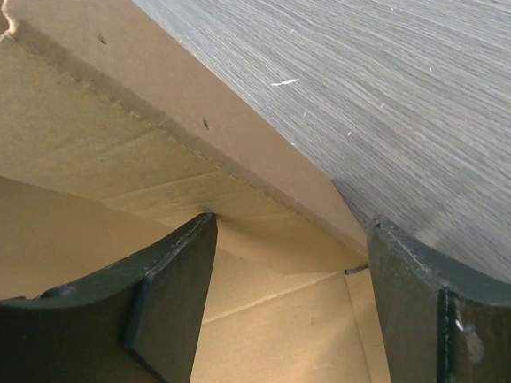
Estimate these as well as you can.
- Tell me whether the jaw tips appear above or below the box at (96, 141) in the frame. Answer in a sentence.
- In the frame, the jaw tips are below the box at (96, 141).
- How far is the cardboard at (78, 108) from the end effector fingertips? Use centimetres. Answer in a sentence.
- The gap between the jaw tips and the cardboard at (78, 108) is about 8.4cm.
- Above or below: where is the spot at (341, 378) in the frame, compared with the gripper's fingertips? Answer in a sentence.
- The spot at (341, 378) appears below the gripper's fingertips in the frame.
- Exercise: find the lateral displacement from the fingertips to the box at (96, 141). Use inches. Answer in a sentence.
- The arm's lateral step to align the jaws with the box at (96, 141) is 2.0in to the left.
